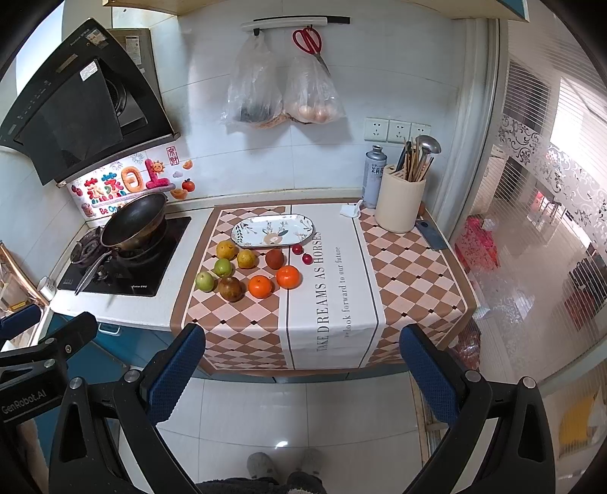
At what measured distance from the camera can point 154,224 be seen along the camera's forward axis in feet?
2.183

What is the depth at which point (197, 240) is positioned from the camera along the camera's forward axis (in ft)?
2.628

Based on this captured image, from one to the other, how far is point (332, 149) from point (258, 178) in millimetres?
308

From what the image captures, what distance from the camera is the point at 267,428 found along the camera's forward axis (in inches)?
38.12

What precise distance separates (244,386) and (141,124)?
1320mm

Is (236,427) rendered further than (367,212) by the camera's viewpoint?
Yes

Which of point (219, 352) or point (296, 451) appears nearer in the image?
point (219, 352)

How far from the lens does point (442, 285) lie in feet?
1.999

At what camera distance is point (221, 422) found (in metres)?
0.976

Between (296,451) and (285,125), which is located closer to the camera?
(285,125)

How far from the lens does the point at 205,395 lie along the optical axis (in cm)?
107.6

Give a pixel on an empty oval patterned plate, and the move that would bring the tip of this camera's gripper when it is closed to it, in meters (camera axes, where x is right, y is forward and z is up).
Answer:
(272, 236), offset (-0.098, 0.652, 0.109)

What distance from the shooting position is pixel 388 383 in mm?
1103

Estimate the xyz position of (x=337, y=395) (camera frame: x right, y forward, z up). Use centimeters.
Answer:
(18.9, 108.0, -73.2)

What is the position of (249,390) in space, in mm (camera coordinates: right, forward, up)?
(-287, 1110, -724)

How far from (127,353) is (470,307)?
1423mm

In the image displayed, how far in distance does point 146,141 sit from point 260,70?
18.58 inches

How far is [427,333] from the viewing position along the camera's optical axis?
60.5cm
